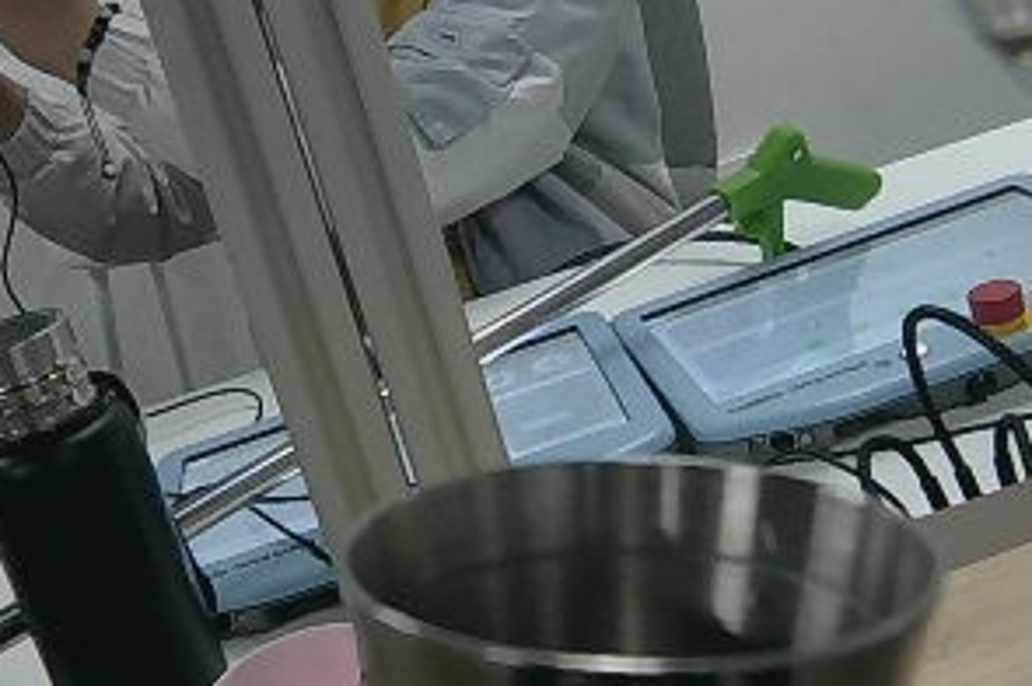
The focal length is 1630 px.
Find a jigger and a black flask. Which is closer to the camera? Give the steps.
Jigger: pixel (634, 663), depth ≈ 13.9 cm
Black flask: pixel (61, 470), depth ≈ 64.2 cm
Compare the depths: 13.9 < 64.2
Closer to the camera: jigger
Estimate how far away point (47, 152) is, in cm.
125.4
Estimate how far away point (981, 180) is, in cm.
115.8
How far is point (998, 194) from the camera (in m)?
1.05
